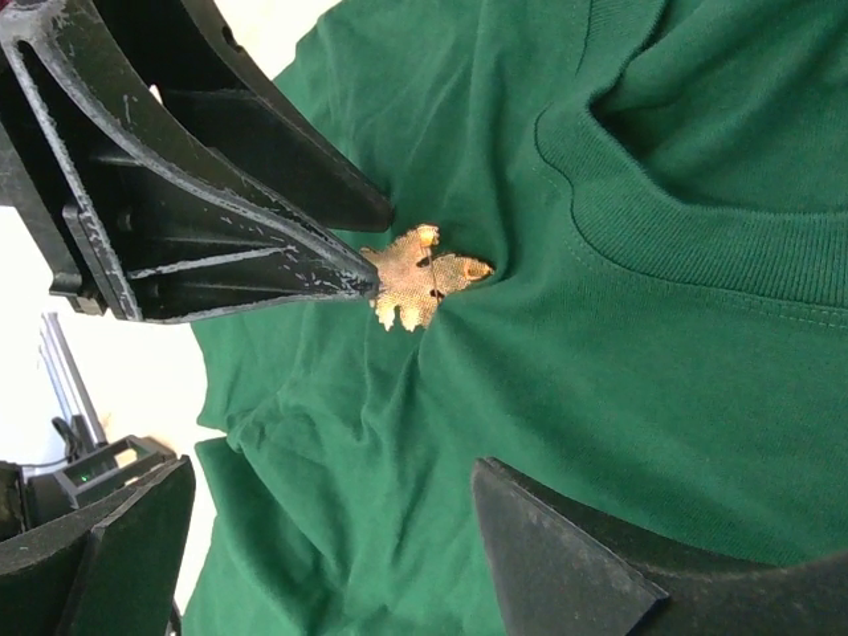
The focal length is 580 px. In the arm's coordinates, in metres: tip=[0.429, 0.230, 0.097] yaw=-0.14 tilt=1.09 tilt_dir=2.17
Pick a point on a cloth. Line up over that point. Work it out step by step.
Cloth: at (331, 484)
Going straight down, the gripper lands at: (505, 430)
Offset right in the picture ≈ -0.110 m
Offset up in the picture ≈ -0.045 m
Picture right, in the arm's axes = (cos(yaw), sin(yaw)) = (cos(-0.14), sin(-0.14)) = (0.990, -0.140)
Picture up, in the arm's axes = (-sin(yaw), cos(yaw)) = (0.140, 0.990)
Move = offset right × picture right + offset up × picture up = -0.110 × (0.990, -0.140) + (-0.045) × (0.140, 0.990) = (-0.115, -0.029) m
New position = tip + move = (0.429, 0.230) + (-0.115, -0.029) = (0.314, 0.201) m
Distance to move = √((-0.115)² + (-0.029)²) = 0.119 m
Already lined up (within 0.02 m)? 0.119 ≥ 0.02, so no
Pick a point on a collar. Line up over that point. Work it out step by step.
Collar: at (724, 252)
Going straight down, the gripper lands at: (505, 430)
Offset right in the picture ≈ 0.063 m
Offset up in the picture ≈ 0.053 m
Picture right, in the arm's axes = (cos(yaw), sin(yaw)) = (cos(-0.14), sin(-0.14)) = (0.990, -0.140)
Picture up, in the arm's axes = (-sin(yaw), cos(yaw)) = (0.140, 0.990)
Move = offset right × picture right + offset up × picture up = 0.063 × (0.990, -0.140) + 0.053 × (0.140, 0.990) = (0.070, 0.044) m
New position = tip + move = (0.429, 0.230) + (0.070, 0.044) = (0.499, 0.274) m
Distance to move = √(0.070² + 0.044²) = 0.083 m
Already lined up (within 0.02 m)? 0.083 ≥ 0.02, so no
